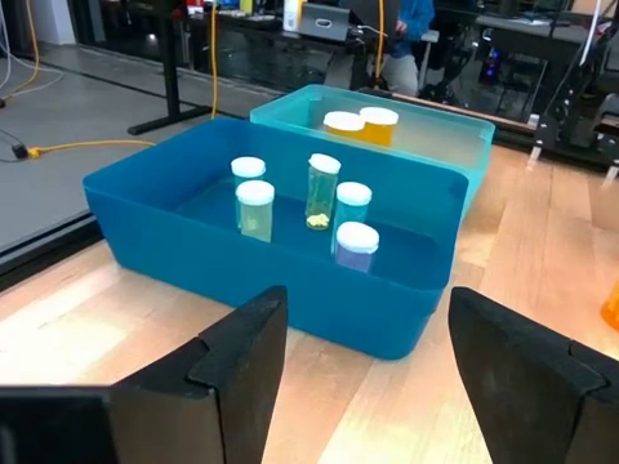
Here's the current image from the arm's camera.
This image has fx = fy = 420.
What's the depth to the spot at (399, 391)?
About 9.7 in
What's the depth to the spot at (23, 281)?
About 12.2 in
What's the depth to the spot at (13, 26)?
About 116.5 in
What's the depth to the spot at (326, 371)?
About 10.1 in
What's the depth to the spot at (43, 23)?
About 125.6 in
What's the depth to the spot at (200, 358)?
About 2.7 in
